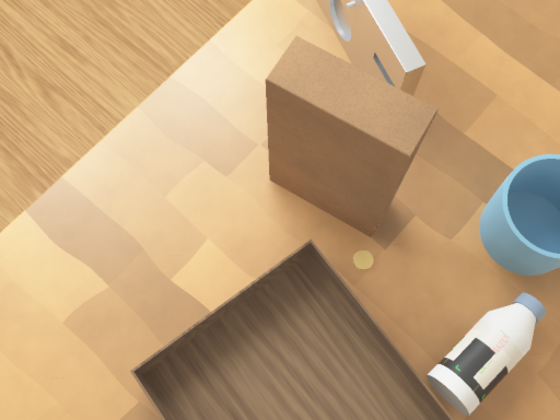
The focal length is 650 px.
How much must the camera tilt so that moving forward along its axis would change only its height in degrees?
18 deg.
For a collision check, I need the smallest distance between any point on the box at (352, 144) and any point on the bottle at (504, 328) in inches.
5.4in.
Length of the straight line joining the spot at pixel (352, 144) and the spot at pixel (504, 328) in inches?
9.8in.
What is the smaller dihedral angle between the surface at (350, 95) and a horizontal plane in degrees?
0 deg.
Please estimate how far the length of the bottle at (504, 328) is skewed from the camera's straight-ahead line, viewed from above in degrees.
47 deg.
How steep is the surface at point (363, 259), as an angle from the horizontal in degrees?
0 deg.
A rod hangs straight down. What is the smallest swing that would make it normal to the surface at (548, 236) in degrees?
0 deg.
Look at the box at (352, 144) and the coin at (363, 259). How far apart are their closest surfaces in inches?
0.6in.
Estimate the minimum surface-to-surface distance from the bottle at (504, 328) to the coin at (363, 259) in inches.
4.6in.
